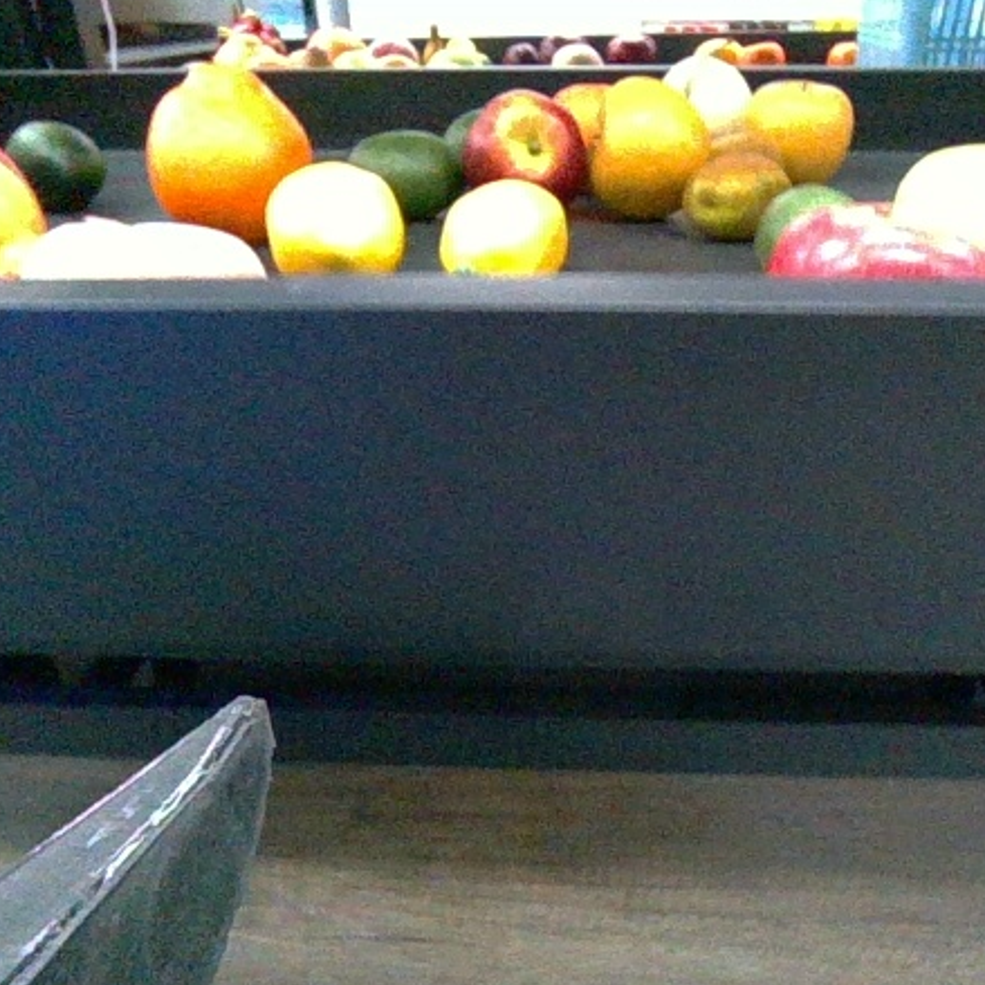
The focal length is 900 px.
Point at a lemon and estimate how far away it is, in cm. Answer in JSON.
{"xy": [333, 214], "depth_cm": 46.2}
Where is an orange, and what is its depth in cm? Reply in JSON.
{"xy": [806, 117], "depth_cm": 61.5}
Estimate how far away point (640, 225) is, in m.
0.595
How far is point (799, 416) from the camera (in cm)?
23.7
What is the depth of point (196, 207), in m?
0.534
